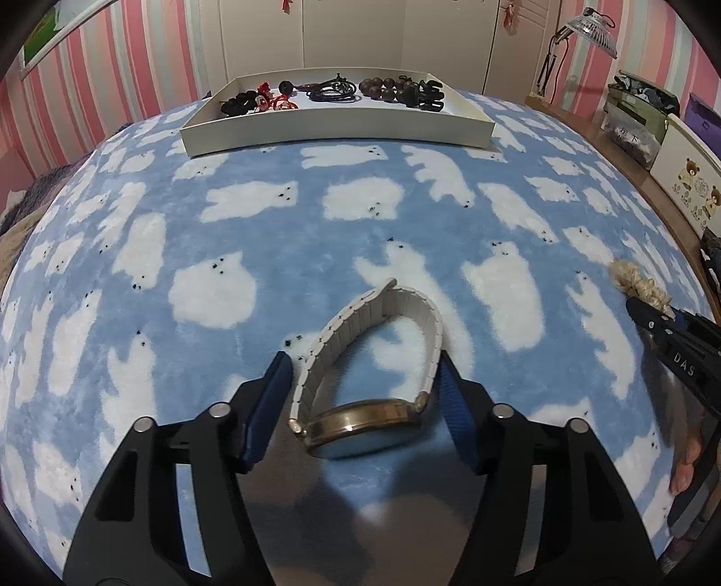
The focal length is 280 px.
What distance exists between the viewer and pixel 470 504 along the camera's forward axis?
8.4 cm

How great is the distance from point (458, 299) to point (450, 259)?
28 mm

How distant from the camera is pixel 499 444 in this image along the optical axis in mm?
61

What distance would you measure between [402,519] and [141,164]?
0.389 meters

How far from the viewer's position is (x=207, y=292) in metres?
0.140

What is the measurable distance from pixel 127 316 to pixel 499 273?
0.233 metres

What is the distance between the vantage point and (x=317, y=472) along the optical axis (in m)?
0.094

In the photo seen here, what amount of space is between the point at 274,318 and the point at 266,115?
19.4 centimetres

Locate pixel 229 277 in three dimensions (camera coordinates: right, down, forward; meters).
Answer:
(-0.075, -0.006, 0.147)

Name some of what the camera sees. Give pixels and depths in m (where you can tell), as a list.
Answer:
- white tray (335, 128): 0.233 m
- scrunchie (637, 281)
- watch (360, 383): 0.117 m

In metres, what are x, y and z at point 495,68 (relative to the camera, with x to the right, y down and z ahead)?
(0.621, -1.002, 0.860)

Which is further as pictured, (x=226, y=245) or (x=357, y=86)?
(x=357, y=86)

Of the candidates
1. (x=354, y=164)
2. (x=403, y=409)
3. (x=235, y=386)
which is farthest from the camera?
(x=354, y=164)

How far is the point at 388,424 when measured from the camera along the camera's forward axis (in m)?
0.080

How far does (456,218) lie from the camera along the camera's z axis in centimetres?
18.4

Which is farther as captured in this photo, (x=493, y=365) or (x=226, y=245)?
(x=226, y=245)

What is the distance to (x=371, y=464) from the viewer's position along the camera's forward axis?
9.7cm

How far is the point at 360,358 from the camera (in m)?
0.124
